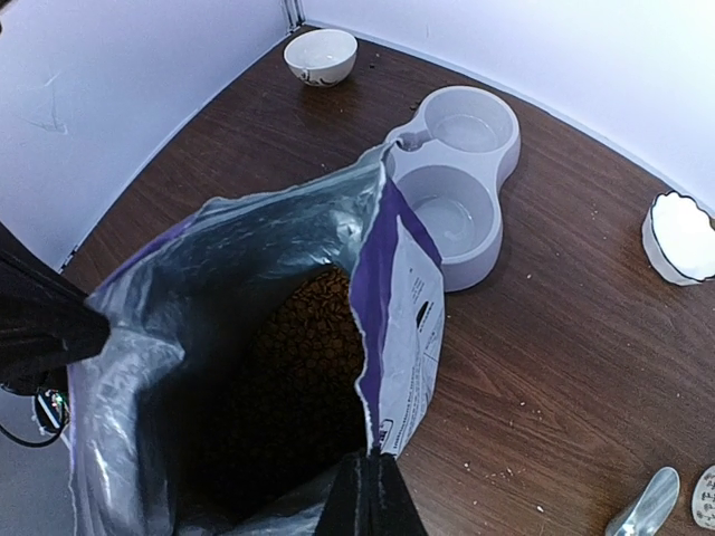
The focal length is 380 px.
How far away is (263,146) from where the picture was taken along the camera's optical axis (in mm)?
536

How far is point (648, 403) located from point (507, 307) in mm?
227

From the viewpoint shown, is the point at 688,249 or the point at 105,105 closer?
the point at 688,249

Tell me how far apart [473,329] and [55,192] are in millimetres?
657

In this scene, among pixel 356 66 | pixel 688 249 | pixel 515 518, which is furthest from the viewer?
pixel 356 66

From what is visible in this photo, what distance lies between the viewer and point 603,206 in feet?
1.509

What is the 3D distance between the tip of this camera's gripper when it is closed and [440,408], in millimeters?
312

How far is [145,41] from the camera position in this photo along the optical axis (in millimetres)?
474

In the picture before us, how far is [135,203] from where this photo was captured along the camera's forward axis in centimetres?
51.7

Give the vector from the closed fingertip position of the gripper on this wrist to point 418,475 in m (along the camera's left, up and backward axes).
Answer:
(-0.056, -0.164, -0.258)

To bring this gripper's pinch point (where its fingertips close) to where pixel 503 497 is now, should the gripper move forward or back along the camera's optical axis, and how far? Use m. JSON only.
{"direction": "forward", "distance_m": 0.240}

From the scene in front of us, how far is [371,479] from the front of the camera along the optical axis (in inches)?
3.05

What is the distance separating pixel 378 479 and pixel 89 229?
63.5cm

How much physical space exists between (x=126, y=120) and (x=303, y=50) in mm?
325

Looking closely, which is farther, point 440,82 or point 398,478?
point 440,82

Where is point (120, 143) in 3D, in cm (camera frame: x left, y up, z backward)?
(42.1, 21.1, -54.3)

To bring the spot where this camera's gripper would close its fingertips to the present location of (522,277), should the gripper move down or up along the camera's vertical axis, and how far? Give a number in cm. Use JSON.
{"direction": "up", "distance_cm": 4.0}

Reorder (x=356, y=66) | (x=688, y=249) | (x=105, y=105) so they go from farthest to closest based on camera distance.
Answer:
(x=356, y=66) > (x=105, y=105) > (x=688, y=249)

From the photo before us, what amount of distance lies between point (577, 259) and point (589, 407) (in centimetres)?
18.5

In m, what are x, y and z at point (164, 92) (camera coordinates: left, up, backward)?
(0.354, 0.310, -0.567)

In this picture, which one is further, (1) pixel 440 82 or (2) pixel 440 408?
(1) pixel 440 82

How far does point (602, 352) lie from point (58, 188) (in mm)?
822

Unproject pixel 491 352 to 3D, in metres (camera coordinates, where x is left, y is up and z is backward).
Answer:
(-0.142, -0.096, -0.397)

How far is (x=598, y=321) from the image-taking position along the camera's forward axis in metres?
0.398

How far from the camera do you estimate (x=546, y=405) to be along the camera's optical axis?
14.45 inches

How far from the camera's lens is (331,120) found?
0.548 metres

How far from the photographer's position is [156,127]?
59.5 cm
